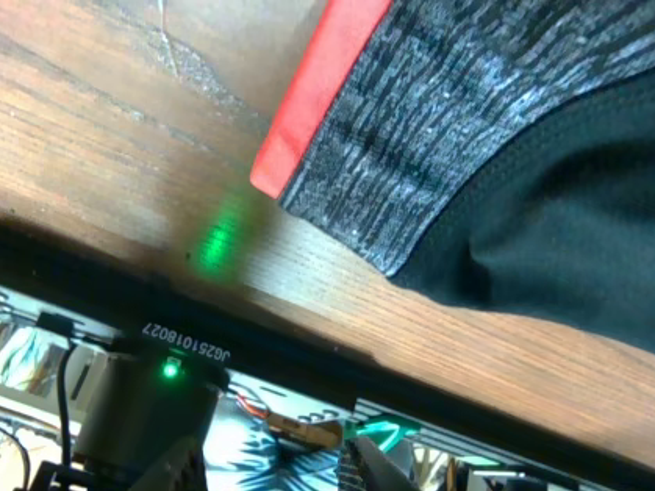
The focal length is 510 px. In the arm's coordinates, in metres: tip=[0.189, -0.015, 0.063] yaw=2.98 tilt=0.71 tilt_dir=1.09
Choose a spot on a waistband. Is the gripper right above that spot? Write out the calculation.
Waistband: at (425, 143)
Spot straight below the gripper: (341, 179)
Gap right in the image ≈ 0.016 m
Gap up in the image ≈ 0.013 m
Image right, in the arm's axes = (cos(yaw), sin(yaw)) = (cos(2.98), sin(2.98)) = (-0.987, 0.161)
Image up, in the arm's axes = (-sin(yaw), cos(yaw)) = (-0.161, -0.987)
Move = gap right × image right + gap up × image up = 0.016 × (-0.987, 0.161) + 0.013 × (-0.161, -0.987) = (-0.018, -0.010) m
Target = tip + move = (0.189, -0.015) + (-0.018, -0.010) = (0.171, -0.025) m
Distance to move = √((-0.018)² + (-0.010)²) = 0.021 m
Lined up (within 0.02 m)? 0.021 ≥ 0.02, so no
